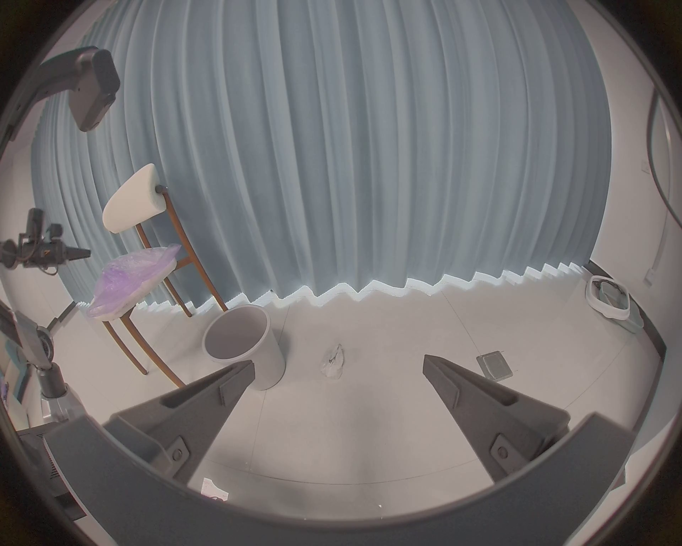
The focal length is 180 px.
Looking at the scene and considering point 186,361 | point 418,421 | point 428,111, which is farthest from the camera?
point 186,361

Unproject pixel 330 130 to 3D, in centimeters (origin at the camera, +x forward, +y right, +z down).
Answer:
(58.7, -3.6, -52.9)

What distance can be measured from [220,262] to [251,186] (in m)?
0.494

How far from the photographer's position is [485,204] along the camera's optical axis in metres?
0.686

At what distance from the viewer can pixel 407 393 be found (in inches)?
19.99

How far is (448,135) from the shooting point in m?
0.537

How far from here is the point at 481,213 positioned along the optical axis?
2.338ft

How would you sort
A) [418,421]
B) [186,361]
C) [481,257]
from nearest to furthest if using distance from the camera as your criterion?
[418,421] < [186,361] < [481,257]

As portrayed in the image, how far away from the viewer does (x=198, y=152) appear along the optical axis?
0.522 meters

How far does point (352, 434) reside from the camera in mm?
422

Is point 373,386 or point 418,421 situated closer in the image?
point 418,421

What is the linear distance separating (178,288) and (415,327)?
1273 mm

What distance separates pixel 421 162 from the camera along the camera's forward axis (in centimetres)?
61.6

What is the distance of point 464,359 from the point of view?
0.570 metres

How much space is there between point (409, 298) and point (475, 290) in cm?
39.5

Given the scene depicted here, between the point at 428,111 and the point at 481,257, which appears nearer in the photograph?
the point at 428,111

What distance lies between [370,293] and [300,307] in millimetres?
364

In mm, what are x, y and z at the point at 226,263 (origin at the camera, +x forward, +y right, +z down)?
(924, -627, -51)

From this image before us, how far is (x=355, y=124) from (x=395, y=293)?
767mm

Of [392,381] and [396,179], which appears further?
[396,179]

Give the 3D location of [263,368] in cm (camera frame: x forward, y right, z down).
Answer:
(49.4, -23.3, 28.5)

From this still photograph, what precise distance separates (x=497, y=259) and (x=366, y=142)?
917 mm

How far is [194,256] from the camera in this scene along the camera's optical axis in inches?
25.89
